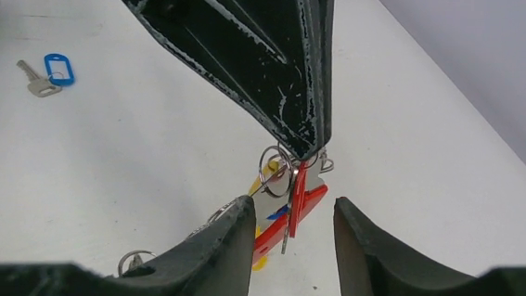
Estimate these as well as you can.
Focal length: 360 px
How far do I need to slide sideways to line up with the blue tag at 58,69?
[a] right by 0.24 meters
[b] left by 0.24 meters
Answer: [b] left by 0.24 meters
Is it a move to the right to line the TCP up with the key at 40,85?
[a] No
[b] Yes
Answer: [a] No
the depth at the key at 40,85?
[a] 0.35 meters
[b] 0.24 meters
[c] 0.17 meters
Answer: [a] 0.35 meters
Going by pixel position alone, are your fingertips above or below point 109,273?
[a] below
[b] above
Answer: [b] above
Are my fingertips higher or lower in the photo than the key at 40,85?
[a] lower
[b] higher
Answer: [a] lower
